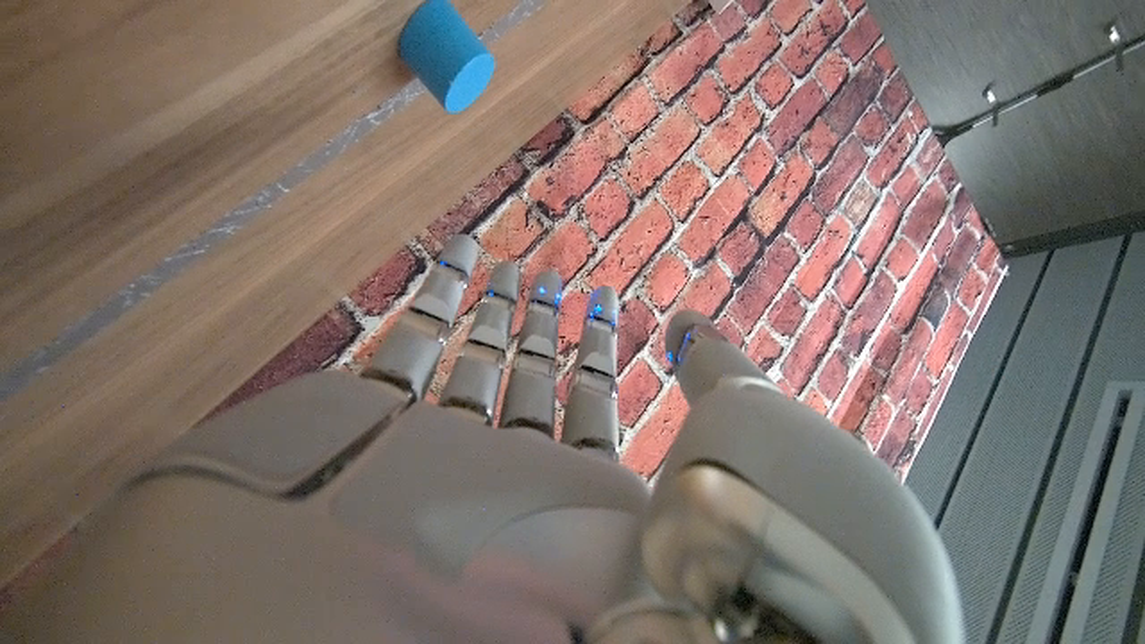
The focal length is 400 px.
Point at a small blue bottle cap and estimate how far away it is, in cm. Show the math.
Position in the image: (444, 52)
Edge pixels: (417, 78), (473, 31)
Size in the image = sqrt((473 - 417)^2 + (78 - 31)^2) = 73 px
Real size: about 3.8 cm
Distance from the camera = focal length * real size / size in the image = 400 * 3.8 / 73 = 20.8 cm
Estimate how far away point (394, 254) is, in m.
0.460
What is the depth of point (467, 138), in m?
0.375
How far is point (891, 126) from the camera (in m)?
0.846
